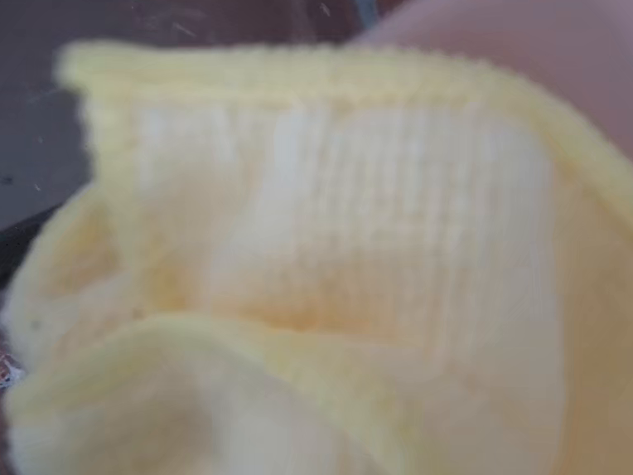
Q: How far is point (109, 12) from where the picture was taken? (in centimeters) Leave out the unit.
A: 14.1
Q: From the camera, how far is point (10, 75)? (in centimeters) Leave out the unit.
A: 16.5
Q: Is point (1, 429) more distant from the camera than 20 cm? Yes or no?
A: yes
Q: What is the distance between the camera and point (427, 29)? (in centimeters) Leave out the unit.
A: 10.4
